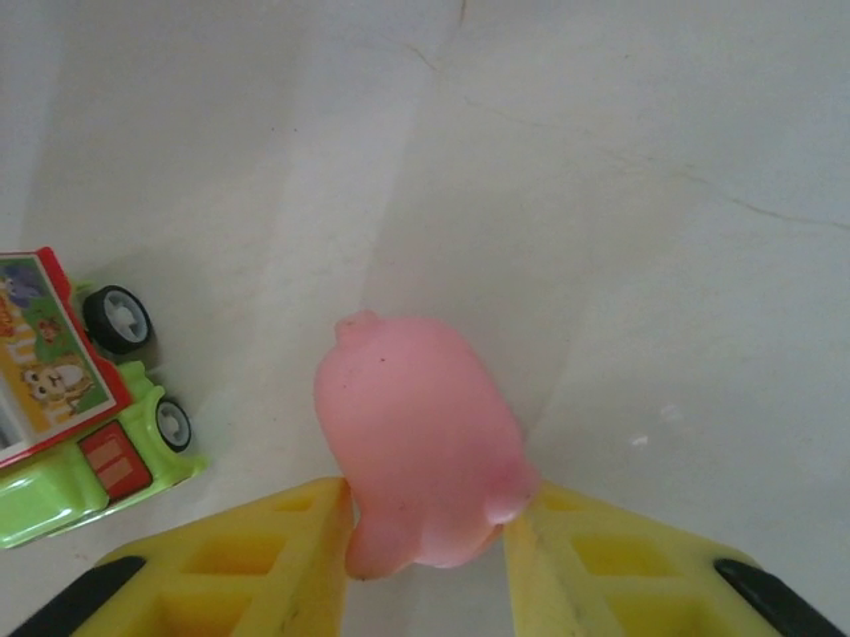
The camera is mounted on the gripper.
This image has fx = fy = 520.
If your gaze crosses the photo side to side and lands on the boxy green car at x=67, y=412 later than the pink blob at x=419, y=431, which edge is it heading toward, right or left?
Left
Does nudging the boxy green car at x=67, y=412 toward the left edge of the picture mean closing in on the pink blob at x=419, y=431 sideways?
No
